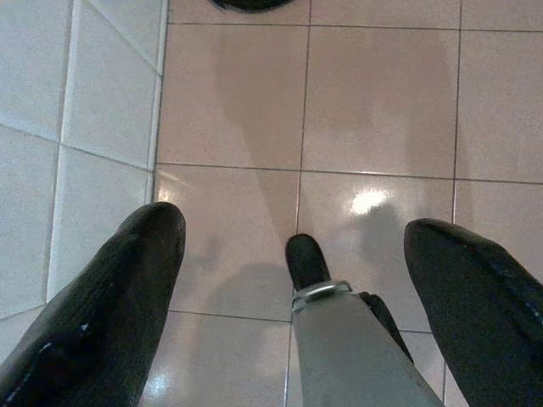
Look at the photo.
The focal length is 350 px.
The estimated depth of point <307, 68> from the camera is 64.3 cm.
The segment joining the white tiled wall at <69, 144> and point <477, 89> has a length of 65.9 cm.
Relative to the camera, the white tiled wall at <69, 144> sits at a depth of 42.3 cm.
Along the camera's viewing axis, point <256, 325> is 65.7 cm out.
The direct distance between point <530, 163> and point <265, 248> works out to 49.3 cm.
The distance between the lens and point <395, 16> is 63.2 cm.
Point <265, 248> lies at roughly 65.0 cm from the camera.
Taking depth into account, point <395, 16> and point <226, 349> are 69.8 cm apart.
